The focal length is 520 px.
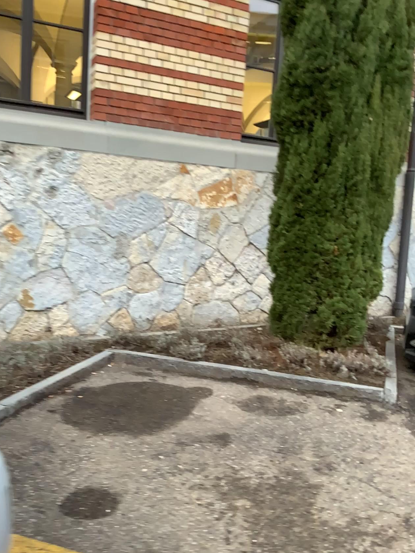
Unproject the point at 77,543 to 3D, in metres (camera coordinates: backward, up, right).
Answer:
(-2.07, -1.06, -0.51)

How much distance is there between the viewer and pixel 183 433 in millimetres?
3122

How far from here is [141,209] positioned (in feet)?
16.2

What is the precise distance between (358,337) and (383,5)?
2.55m

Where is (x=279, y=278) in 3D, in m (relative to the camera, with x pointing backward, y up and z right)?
(-4.25, -0.01, 0.59)

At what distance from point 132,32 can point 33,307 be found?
8.81 ft

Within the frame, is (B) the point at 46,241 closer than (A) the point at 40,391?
No

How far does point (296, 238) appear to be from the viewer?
4102 millimetres

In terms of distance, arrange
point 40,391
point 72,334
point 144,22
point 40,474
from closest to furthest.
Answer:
1. point 40,474
2. point 40,391
3. point 72,334
4. point 144,22

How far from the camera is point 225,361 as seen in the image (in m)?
4.41

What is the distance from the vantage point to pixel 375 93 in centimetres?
394

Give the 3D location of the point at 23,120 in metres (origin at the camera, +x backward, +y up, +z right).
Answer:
(-4.46, 1.33, -1.57)

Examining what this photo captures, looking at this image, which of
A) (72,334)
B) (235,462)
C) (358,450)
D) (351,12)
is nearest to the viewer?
(235,462)

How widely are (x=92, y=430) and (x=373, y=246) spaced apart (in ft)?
8.33

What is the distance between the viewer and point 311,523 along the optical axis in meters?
2.27

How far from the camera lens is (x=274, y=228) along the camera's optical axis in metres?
4.24

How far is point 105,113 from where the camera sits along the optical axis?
15.7 feet

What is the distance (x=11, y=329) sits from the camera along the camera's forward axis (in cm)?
441

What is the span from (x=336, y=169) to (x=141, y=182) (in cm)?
187

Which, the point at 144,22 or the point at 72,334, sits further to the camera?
the point at 144,22

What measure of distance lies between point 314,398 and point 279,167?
5.99 feet

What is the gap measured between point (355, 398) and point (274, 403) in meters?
0.61
